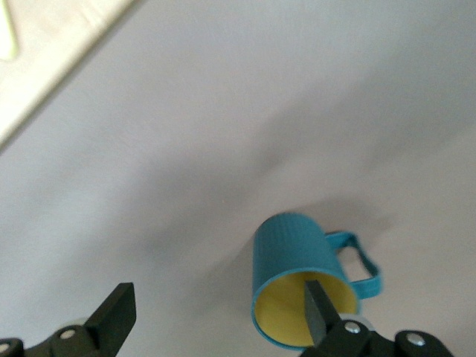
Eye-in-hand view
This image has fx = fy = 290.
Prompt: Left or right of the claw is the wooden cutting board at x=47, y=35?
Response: Left, that's it.

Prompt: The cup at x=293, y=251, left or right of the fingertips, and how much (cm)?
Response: Roughly 5.4 cm right.

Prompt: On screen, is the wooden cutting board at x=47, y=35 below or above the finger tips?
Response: The wooden cutting board at x=47, y=35 appears above the finger tips in the image.

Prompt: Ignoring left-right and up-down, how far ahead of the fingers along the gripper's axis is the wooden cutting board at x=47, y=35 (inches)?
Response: 3.3 in from the fingertips.

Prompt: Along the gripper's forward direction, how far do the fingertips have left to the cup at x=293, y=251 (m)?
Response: 0.063 m.

